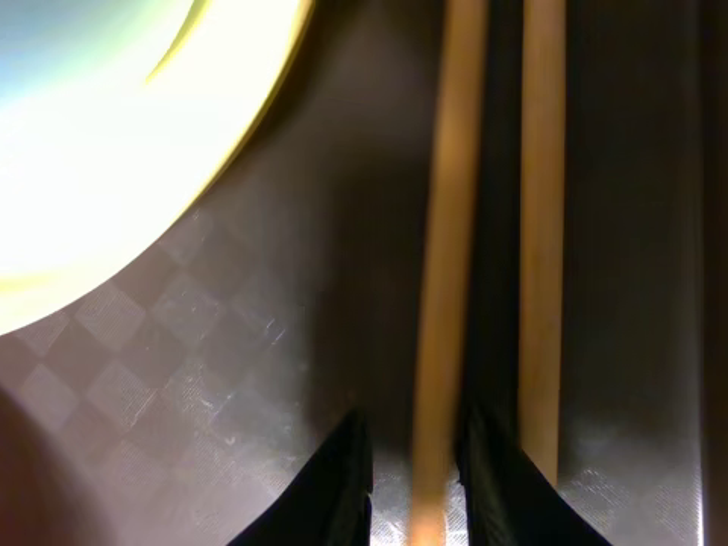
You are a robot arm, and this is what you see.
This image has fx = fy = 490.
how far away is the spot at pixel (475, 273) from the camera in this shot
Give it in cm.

It's about 9.3 centimeters away.

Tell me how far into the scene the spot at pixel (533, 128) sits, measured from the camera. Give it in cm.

Roughly 8.6 centimeters from the viewpoint.

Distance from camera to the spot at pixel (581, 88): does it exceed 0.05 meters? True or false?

True.

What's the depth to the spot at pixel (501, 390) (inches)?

It's roughly 3.7 inches from the lens.

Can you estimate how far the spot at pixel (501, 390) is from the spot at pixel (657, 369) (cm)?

Somewhere around 2.9 centimeters.

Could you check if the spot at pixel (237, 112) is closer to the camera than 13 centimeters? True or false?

True.

